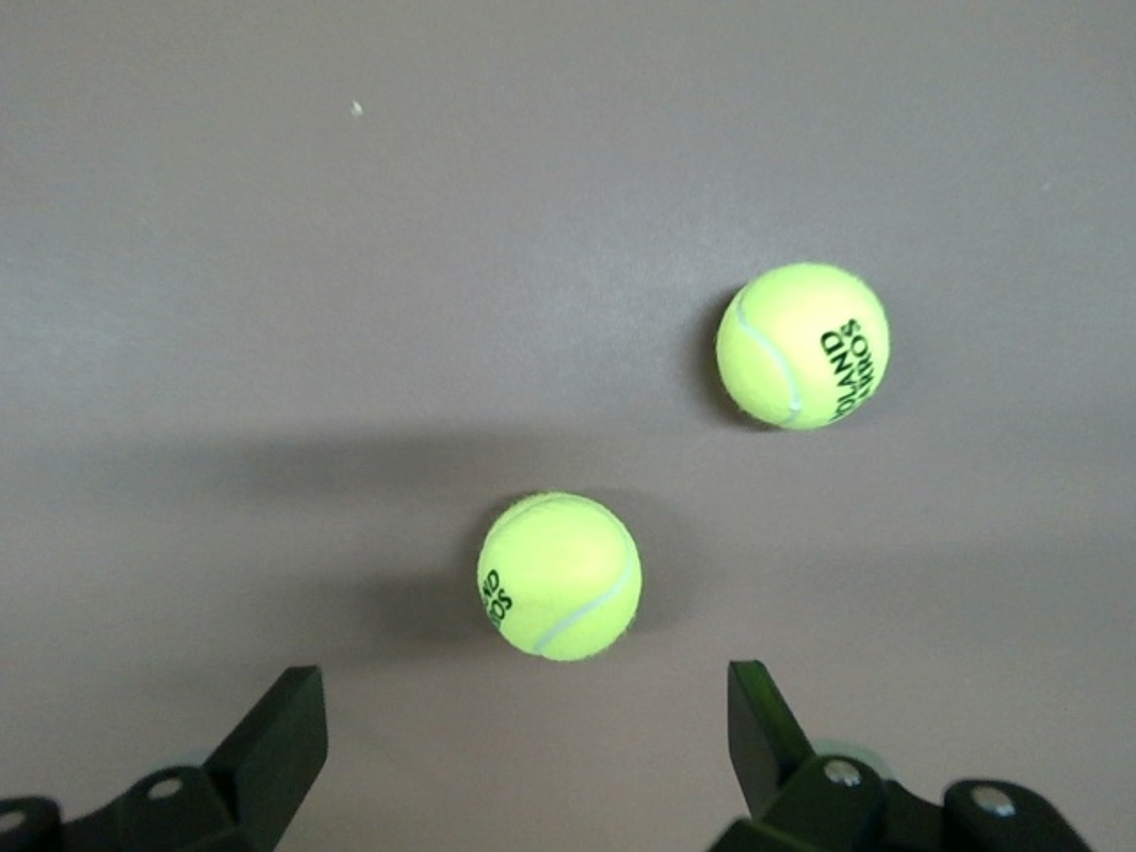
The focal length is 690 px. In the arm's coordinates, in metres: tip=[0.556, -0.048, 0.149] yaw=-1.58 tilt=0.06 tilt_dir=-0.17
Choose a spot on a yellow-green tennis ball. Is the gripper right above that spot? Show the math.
Yellow-green tennis ball: at (558, 567)
Where the gripper would land: (539, 568)
Gap right in the image ~ 0.007 m
Gap up in the image ~ 0.000 m
Image right, in the arm's axes = (cos(yaw), sin(yaw)) = (cos(-1.58), sin(-1.58)) = (-0.009, -1.000)
Image up, in the arm's axes = (-sin(yaw), cos(yaw)) = (1.000, -0.009)
Move = gap right * image right + gap up * image up = 0.007 * (-0.009, -1.000) + 0.000 * (1.000, -0.009) = (0.000, -0.007) m
Target = tip + move = (0.556, -0.048) + (0.000, -0.007) = (0.556, -0.055) m
Distance to move = sqrt(0.000**2 + (-0.007)**2) = 0.007 m
Lined up (within 0.02 m)? 0.007 < 0.02, so yes
